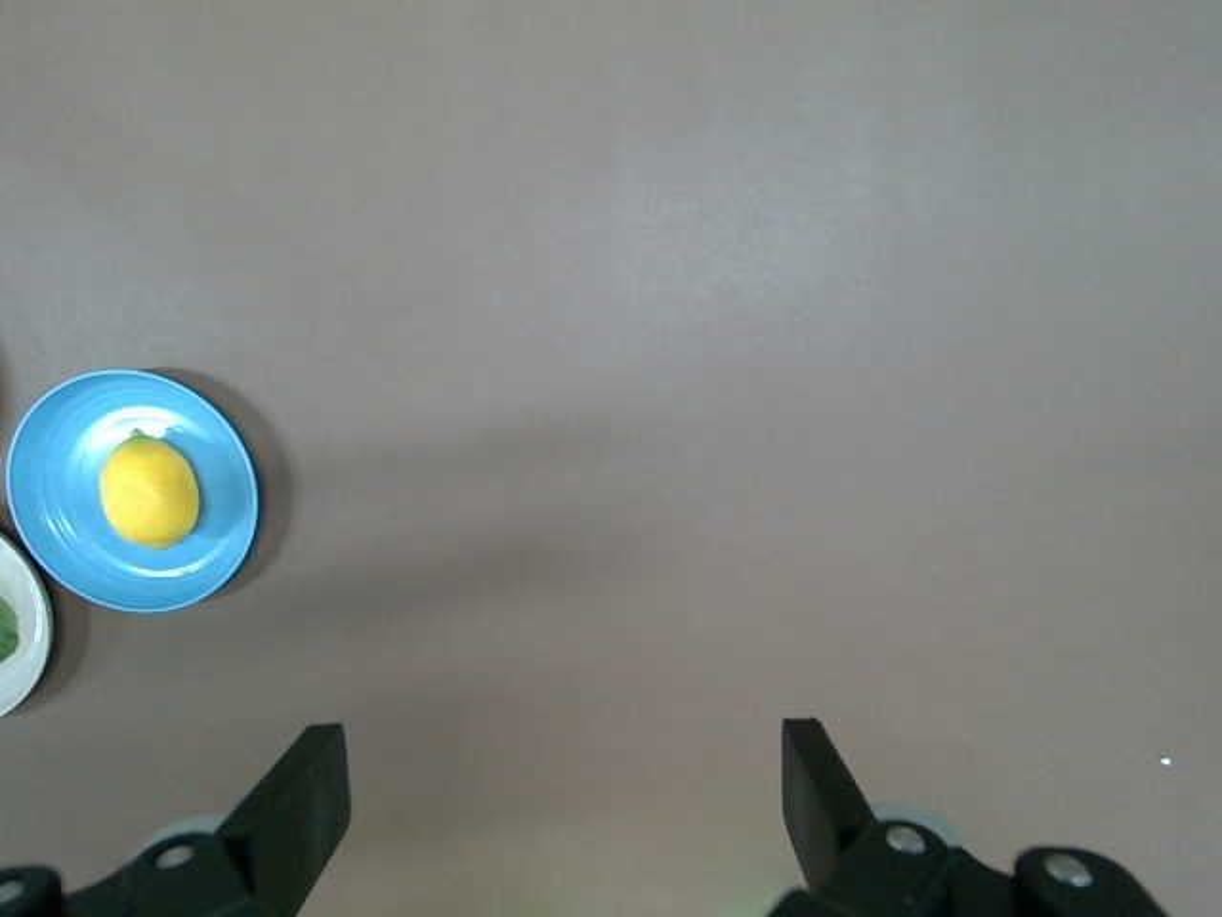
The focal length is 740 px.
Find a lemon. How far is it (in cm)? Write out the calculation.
Location: (149, 491)
Endpoints: (114, 451), (183, 535)
Size in the image = sqrt((183 - 114)^2 + (535 - 451)^2) = 109 px
Real size: about 7.8 cm
Distance = focal length * real size / size in the image = 740 * 7.8 / 109 = 53.0 cm
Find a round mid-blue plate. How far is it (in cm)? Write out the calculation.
Location: (86, 415)
Endpoints: (131, 371), (131, 610)
Size in the image = 610 - 371 = 239 px
Real size: about 19.4 cm
Distance = focal length * real size / size in the image = 740 * 19.4 / 239 = 60.1 cm
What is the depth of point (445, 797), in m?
0.651
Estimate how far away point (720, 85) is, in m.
0.546
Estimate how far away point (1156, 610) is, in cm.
61.9
